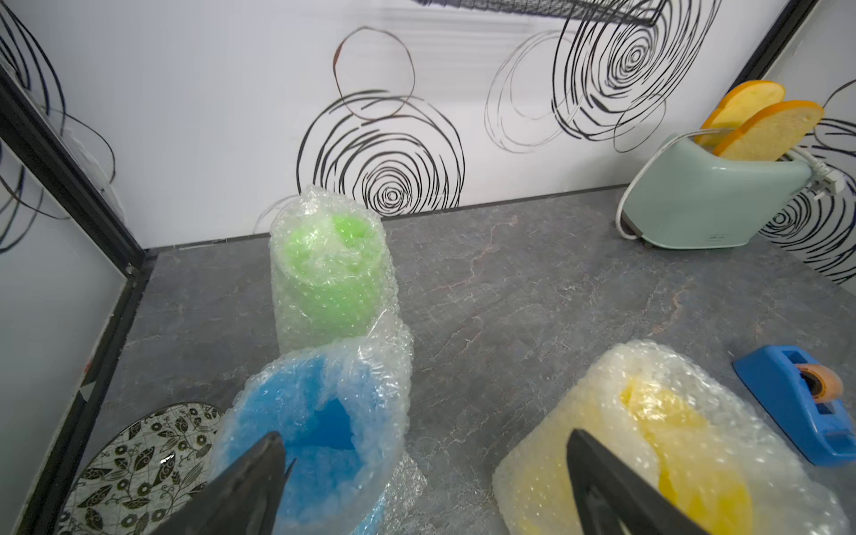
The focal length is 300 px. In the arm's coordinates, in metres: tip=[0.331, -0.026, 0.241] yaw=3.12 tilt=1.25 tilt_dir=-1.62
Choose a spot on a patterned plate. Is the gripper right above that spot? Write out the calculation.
Patterned plate: pixel (138, 462)
Where the gripper would land: (403, 532)
Gap right in the picture ≈ -0.226 m
Gap up in the picture ≈ 0.037 m
Picture right, in the arm's axes = (cos(yaw), sin(yaw)) = (cos(3.12), sin(3.12)) = (-1.000, 0.022)
Picture up, in the arm's axes = (-sin(yaw), cos(yaw)) = (-0.022, -1.000)
Move = gap right × picture right + gap up × picture up = -0.226 × (-1.000, 0.022) + 0.037 × (-0.022, -1.000) = (0.225, -0.042) m
New position = tip + move = (0.331, -0.026) + (0.225, -0.042) = (0.556, -0.068) m
Length of the move = √(0.225² + (-0.042)²) = 0.229 m
Lined up (within 0.02 m)? 0.229 ≥ 0.02, so no
